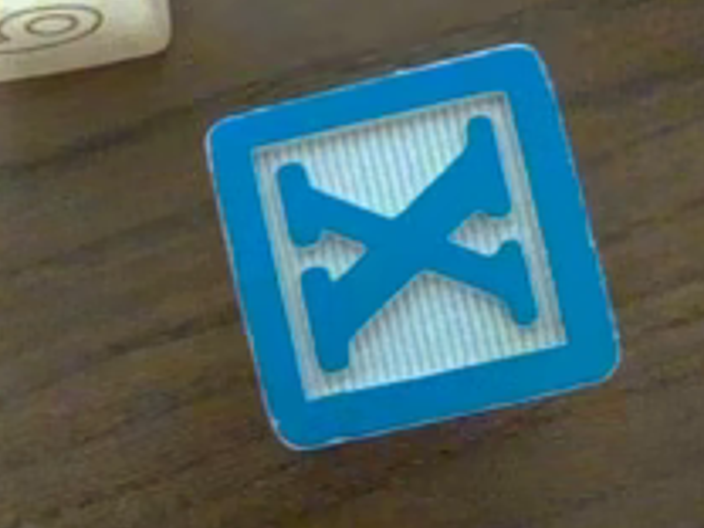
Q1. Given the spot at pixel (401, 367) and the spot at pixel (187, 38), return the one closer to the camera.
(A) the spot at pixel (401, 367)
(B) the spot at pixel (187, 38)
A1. (A) the spot at pixel (401, 367)

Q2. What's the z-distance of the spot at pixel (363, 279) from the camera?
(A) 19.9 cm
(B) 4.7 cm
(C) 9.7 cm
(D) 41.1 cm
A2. (C) 9.7 cm

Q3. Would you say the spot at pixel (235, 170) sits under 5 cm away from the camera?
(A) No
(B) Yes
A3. (A) No

